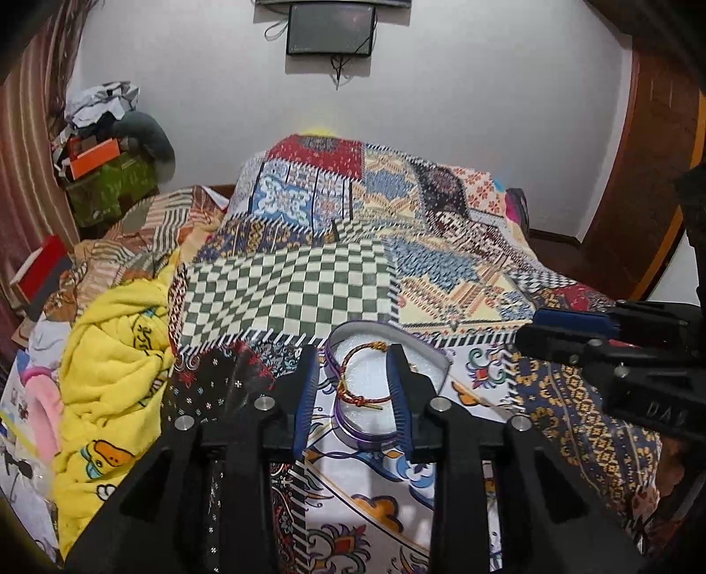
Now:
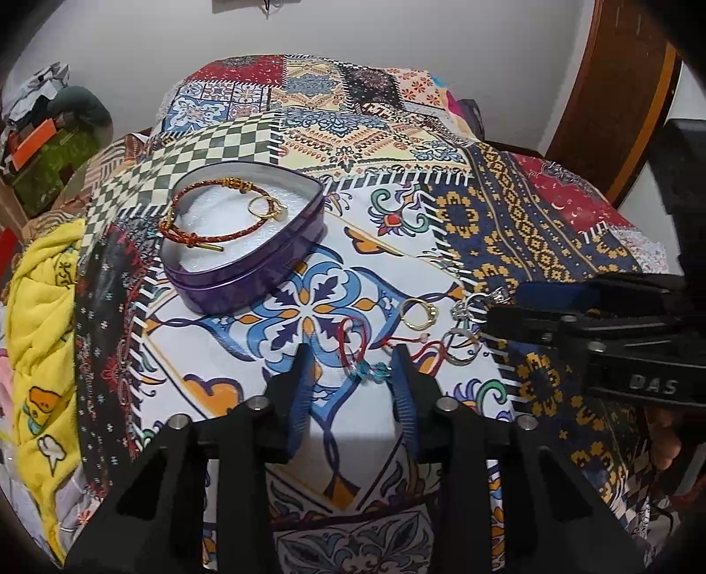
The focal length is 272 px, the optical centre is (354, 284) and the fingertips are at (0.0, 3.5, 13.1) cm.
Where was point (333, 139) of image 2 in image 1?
[442, 295]
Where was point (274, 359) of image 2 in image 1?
[416, 479]
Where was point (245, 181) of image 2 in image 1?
[388, 345]
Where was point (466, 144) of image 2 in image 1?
[530, 282]
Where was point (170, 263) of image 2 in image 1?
[339, 416]
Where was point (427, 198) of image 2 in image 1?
[507, 356]
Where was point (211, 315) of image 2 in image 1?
[364, 450]
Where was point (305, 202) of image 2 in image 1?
[437, 372]
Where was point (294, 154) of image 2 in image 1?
[411, 306]
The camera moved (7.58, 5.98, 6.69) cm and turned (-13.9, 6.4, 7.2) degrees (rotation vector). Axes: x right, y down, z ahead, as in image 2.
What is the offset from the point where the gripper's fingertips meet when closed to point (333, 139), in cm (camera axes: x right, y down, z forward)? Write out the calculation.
Match in image 1: (442, 295)
Lens distortion: too large to triangulate
Estimated depth ≈ 21.2 cm
Right of the camera ≈ -1.8 cm
Down from the camera ≈ -12.6 cm
From the fingertips = (right, down, depth) − fingertips = (-1.8, -12.6, 21.2) − (0.0, 3.5, 13.1) = (-1.8, -16.1, 8.1) cm
If I closed now, would that point be between the fingertips? no
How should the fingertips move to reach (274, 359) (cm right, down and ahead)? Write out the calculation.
Match in image 1: (416, 479)
Lens distortion: too large to triangulate
Estimated depth ≈ 11.7 cm
Right of the camera ≈ -3.6 cm
Down from the camera ≈ 3.4 cm
From the fingertips = (right, down, depth) − fingertips = (-3.6, 3.4, 11.7) − (0.0, 3.5, 13.1) = (-3.6, -0.1, -1.4) cm
If I closed now, would that point be between the fingertips? maybe
